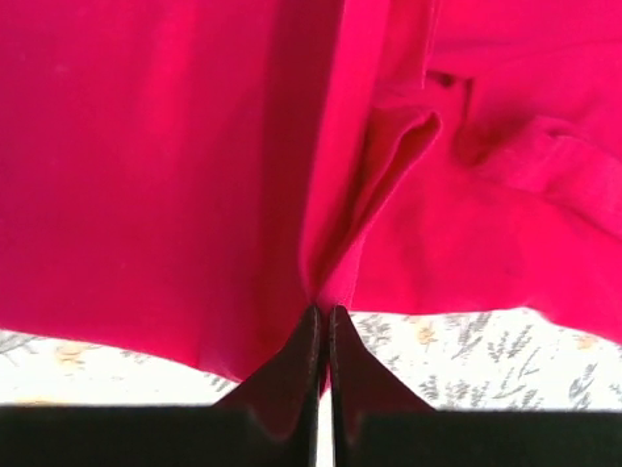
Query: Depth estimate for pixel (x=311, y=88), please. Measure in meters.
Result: 0.200
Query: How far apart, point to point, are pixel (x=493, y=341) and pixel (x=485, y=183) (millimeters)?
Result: 101
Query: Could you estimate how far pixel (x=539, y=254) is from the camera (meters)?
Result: 0.289
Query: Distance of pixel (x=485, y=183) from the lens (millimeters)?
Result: 268
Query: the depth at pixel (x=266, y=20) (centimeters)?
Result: 20.1
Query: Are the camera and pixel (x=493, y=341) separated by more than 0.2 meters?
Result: Yep.
